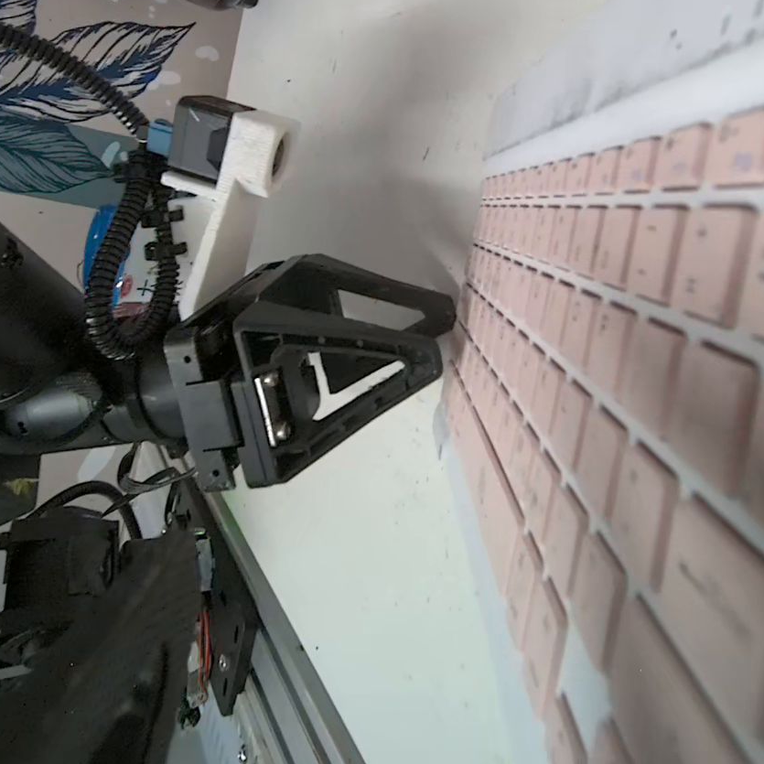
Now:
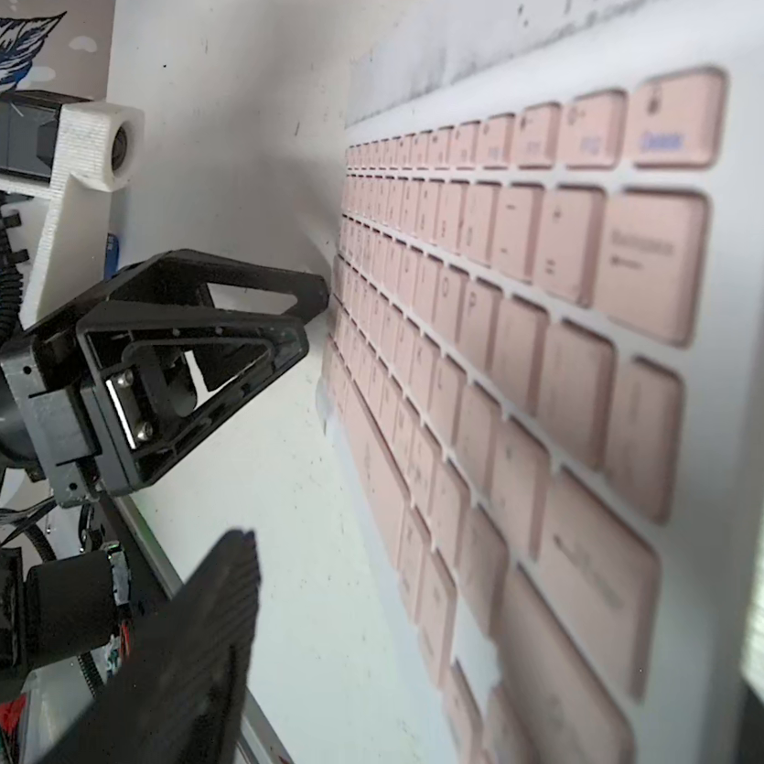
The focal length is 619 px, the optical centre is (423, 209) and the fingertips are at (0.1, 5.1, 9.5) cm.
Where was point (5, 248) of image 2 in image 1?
[168, 240]
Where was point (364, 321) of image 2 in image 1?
[488, 347]
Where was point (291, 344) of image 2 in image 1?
[426, 364]
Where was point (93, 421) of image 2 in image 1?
[240, 414]
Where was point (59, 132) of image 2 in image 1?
[229, 138]
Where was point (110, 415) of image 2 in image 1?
[255, 411]
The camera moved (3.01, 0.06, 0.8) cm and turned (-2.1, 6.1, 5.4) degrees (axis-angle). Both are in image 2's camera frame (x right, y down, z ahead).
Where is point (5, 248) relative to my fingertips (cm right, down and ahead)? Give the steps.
In image 1: (168, 240)
Lens distortion: small
Corrected for the turn = (168, 240) rotated by (2.1, -6.1, -5.4) degrees = (91, 247)
Shift in x = 91 - 5 = 86 px
Pixels from centre = 91 - 423 = -332 px
Depth = (focal length · move right - pixels from centre · move ahead) / shift = (619 · 3.01 - (-332) · 0.8) / 86 = (1863.19 - (-265.6)) / 86 = 2128.79 / 86 = 24.8 cm
Right of the camera ≈ -16.8 cm
Down from the camera ≈ 1.4 cm
From the fingertips = (right, down, depth) - fingertips = (-16.8, 1.4, 24.8) - (0.1, 5.1, 9.5) = (-16.9, -3.7, 15.3) cm
Is that point where the fingertips would close? no
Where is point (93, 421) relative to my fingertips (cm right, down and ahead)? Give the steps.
In image 1: (240, 414)
Lens distortion: small
Corrected for the turn = (240, 414) rotated by (2.1, -6.1, -5.4) degrees = (188, 416)
Shift in x = 188 - 93 = 95 px
Pixels from centre = 188 - 423 = -235 px
Depth = (focal length · move right - pixels from centre · move ahead) / shift = (619 · 3.01 - (-235) · 0.8) / 95 = (1863.19 - (-188)) / 95 = 2051.19 / 95 = 21.6 cm
Right of the camera ≈ -11.5 cm
Down from the camera ≈ 6.9 cm
From the fingertips = (right, down, depth) - fingertips = (-11.5, 6.9, 21.6) - (0.1, 5.1, 9.5) = (-11.6, 1.8, 12.1) cm
Is that point where the fingertips would close? no
